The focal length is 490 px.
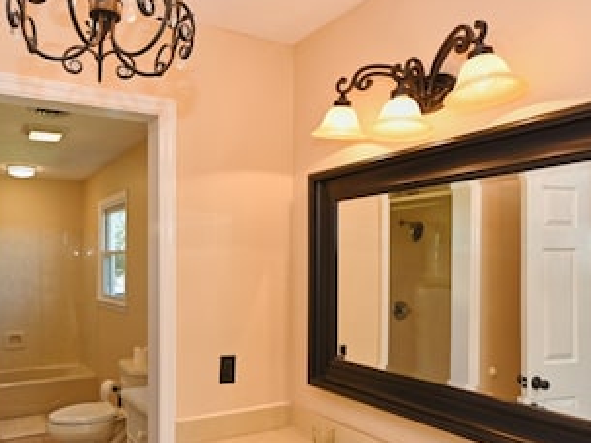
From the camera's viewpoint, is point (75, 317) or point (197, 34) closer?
point (197, 34)

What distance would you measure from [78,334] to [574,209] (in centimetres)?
471

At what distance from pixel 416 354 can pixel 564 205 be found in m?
0.60

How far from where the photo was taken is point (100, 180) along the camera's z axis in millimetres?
4404

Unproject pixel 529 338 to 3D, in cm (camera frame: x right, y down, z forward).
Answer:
(58, 31, 138)

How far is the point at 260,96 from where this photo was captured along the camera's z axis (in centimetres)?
212

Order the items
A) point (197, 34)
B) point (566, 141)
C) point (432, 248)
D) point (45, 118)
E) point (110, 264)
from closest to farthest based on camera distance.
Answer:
1. point (566, 141)
2. point (432, 248)
3. point (197, 34)
4. point (45, 118)
5. point (110, 264)

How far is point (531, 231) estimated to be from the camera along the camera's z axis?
55.1 inches

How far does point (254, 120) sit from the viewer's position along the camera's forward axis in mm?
2093

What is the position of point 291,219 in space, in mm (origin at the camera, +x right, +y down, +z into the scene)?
(-42, -1, 2160)

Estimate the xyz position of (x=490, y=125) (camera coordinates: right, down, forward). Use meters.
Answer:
(0.51, -0.25, 1.51)

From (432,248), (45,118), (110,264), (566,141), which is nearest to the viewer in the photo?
(566,141)

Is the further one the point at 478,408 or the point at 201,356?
the point at 201,356

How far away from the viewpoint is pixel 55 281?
474cm

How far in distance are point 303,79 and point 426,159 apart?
2.53 ft

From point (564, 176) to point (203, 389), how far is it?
4.40 feet

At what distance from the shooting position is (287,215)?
2.16m

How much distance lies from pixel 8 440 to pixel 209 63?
3.51 metres

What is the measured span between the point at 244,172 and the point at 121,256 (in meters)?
2.38

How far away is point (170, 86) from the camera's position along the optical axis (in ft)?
6.05

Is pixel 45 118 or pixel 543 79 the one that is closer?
pixel 543 79

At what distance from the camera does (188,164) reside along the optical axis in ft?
6.13

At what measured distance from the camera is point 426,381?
1.57 meters
